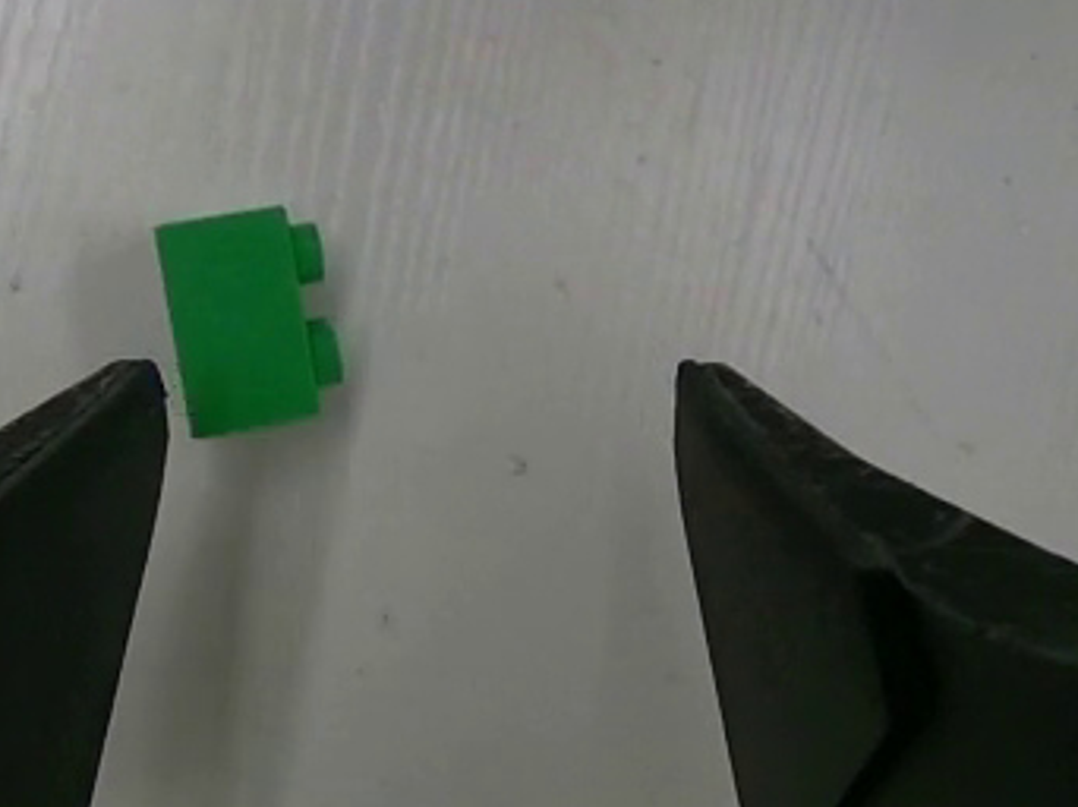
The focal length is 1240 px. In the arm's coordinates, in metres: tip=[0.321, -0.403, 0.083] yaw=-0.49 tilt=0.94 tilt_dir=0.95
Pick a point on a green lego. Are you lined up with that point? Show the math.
Green lego: pixel (256, 364)
Going straight down, the gripper lands at: (362, 362)
Error right in the picture: about -0.018 m
Error up in the picture: about 0.002 m
Picture right, in the arm's axes = (cos(yaw), sin(yaw)) = (cos(-0.49), sin(-0.49)) = (0.882, -0.471)
Picture up, in the arm's axes = (-sin(yaw), cos(yaw)) = (0.471, 0.882)
Move = error right * picture right + error up * picture up = -0.018 * (0.882, -0.471) + 0.002 * (0.471, 0.882) = (-0.015, 0.010) m
Target = tip + move = (0.321, -0.403) + (-0.015, 0.010) = (0.306, -0.393) m
Distance to move = sqrt((-0.015)^2 + 0.010^2) = 0.018 m
Lined up (within 0.02 m)? 0.018 < 0.02, so yes
